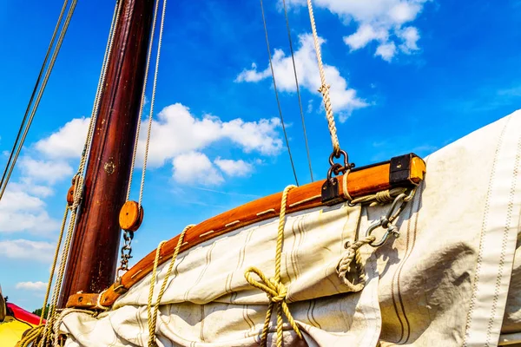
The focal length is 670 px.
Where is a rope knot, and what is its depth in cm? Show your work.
Location: (274, 300)
Endpoints: (253, 266), (281, 341)
Span in pixels = √((281 − 253)² + (341 − 266)²) = 80 px
Physical span ≈ 36.0 cm
Depth = focal length × physical span ÷ span in pixels = 670 × 36.0 ÷ 80 = 301.5 cm
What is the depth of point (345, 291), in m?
2.882
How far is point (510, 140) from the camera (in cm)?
273.0
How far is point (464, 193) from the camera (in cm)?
274.4
